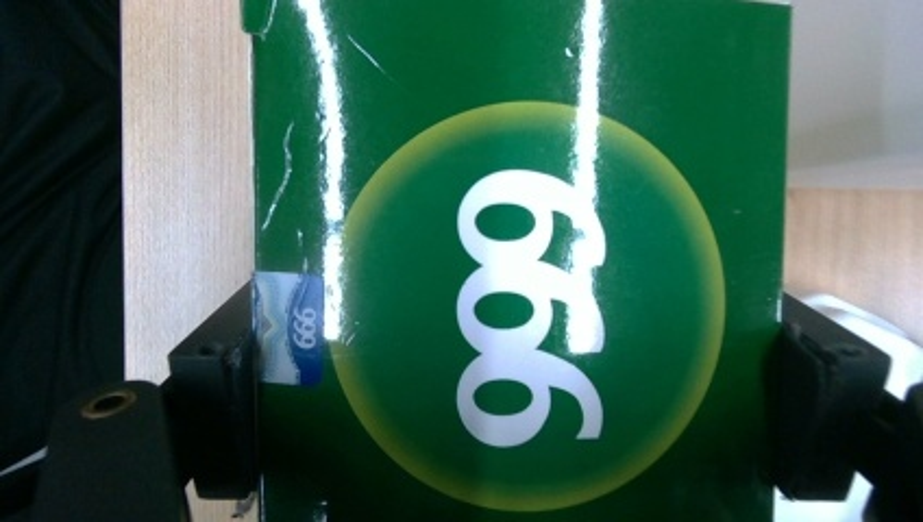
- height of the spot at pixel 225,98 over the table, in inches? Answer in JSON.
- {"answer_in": 0.0}
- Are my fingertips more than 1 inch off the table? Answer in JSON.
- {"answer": true}
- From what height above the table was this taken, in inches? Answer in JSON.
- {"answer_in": 7.0}
